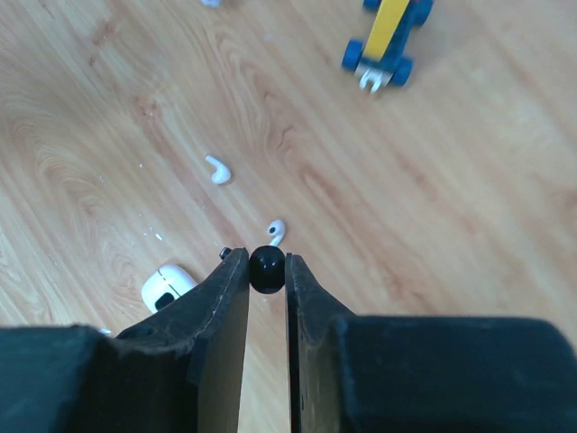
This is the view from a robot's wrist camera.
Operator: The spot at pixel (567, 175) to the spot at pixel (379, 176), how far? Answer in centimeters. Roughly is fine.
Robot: 18
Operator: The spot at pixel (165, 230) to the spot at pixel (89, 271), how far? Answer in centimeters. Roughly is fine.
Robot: 8
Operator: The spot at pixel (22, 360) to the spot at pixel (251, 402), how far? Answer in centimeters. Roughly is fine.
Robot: 36
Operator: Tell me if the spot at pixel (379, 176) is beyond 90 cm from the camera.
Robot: No
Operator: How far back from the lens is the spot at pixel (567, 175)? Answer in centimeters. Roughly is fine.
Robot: 37
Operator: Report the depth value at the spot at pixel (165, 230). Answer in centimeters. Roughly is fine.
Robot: 36
